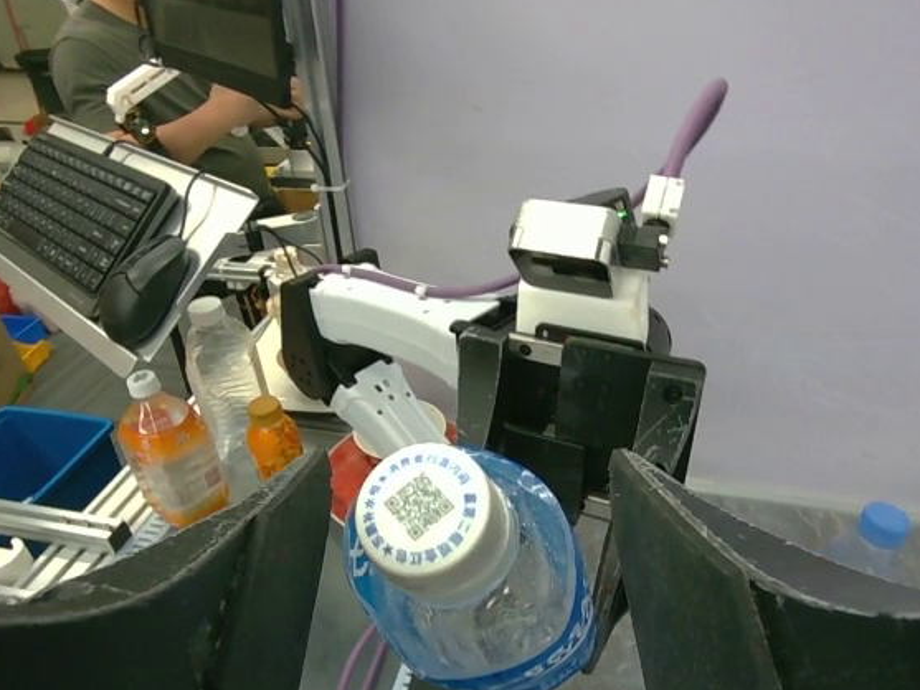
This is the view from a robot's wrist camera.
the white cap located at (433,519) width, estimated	28 millimeters
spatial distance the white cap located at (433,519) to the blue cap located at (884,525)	485 millimeters
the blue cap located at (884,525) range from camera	486 millimeters
